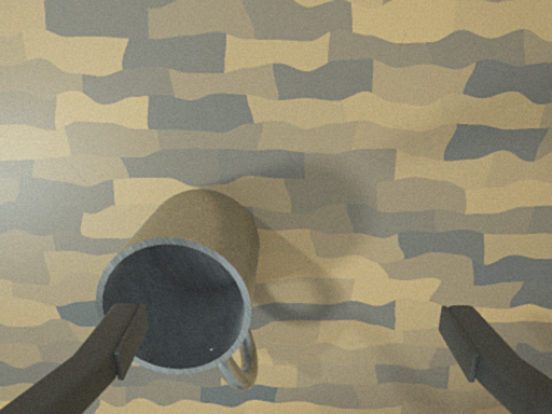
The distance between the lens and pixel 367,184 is 0.254 m.
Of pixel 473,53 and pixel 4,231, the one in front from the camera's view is pixel 473,53.
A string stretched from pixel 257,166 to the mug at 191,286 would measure 0.087 m.
